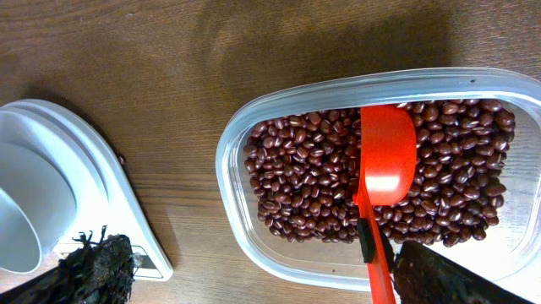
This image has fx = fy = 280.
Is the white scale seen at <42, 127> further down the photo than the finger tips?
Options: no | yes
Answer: no
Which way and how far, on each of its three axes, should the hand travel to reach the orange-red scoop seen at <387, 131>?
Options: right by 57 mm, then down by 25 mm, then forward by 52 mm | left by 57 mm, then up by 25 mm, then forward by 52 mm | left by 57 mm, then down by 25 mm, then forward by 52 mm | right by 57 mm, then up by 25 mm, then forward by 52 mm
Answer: right by 57 mm, then up by 25 mm, then forward by 52 mm
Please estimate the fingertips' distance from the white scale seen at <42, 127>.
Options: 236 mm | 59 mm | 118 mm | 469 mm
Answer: 236 mm
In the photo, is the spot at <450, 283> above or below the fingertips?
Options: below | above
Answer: below
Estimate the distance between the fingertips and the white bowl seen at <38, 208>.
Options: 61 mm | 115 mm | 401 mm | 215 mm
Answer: 215 mm
